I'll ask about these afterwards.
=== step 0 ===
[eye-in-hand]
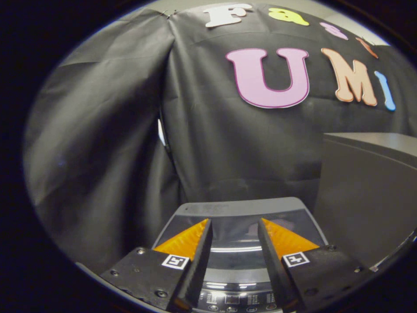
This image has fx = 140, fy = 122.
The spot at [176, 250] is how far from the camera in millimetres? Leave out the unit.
82
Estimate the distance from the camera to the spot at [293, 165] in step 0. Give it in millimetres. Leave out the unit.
471
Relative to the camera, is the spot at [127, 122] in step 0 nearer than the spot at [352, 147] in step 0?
No
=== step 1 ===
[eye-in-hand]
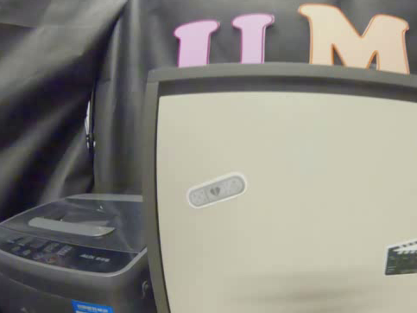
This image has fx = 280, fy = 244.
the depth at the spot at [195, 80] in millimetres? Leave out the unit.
242
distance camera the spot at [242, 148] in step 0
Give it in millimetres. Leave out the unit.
507
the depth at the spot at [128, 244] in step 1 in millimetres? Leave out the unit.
372
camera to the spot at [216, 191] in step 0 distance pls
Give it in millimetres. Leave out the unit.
562
